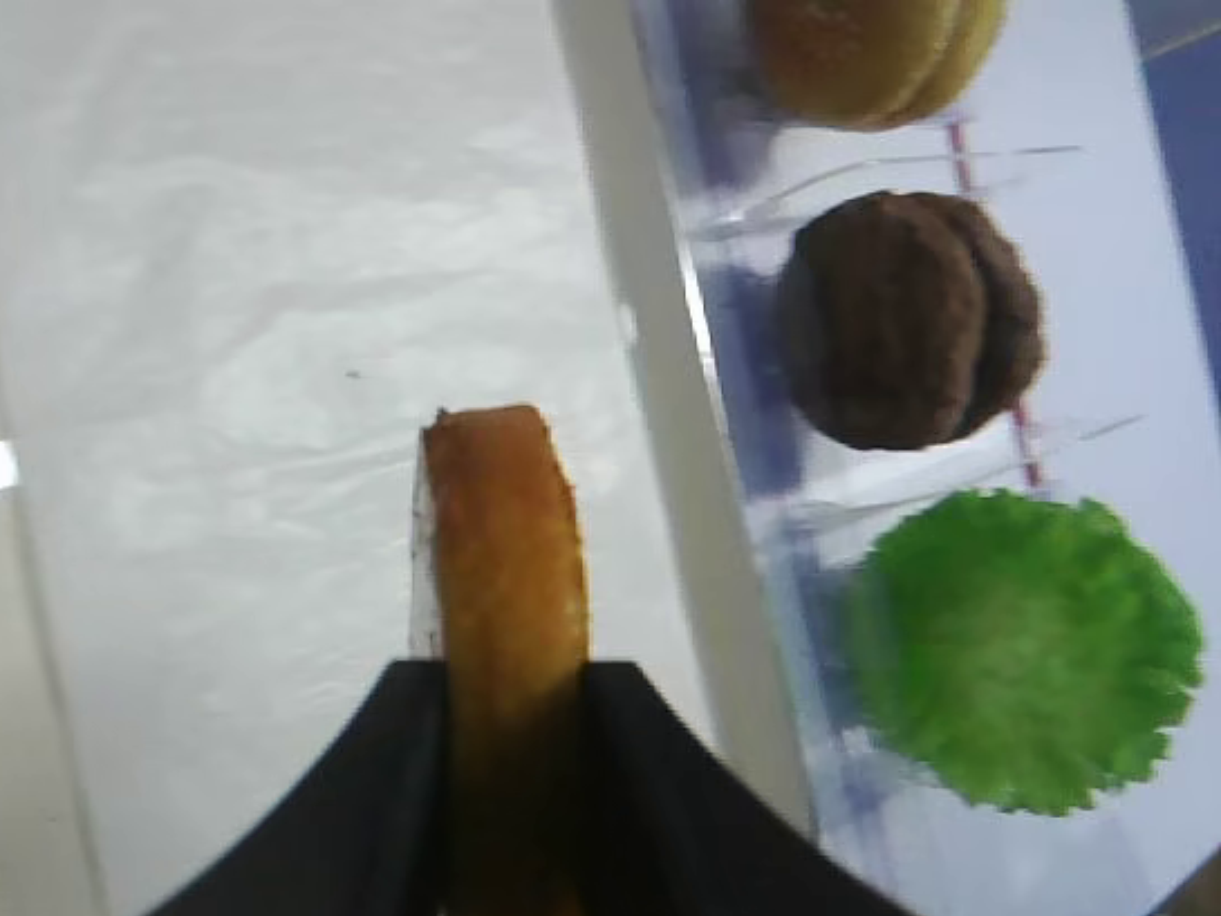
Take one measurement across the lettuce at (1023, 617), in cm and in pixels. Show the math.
True size ≈ 11.1 cm
Opposite edges: (1004, 809), (1036, 500)
Size in the image = √((1036 - 1004)² + (809 - 500)²) = 311 px
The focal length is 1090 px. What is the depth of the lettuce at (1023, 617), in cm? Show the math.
Distance = focal length · true size / size in the image = 1090 · 11.1 / 311 = 38.9 cm
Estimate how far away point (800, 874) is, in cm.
7.5
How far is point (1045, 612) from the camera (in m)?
0.379
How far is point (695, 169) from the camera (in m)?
0.416
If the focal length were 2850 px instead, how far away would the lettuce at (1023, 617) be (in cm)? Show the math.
Distance = focal length · true size / size in the image = 2850 · 11.1 / 311 = 101.7 cm
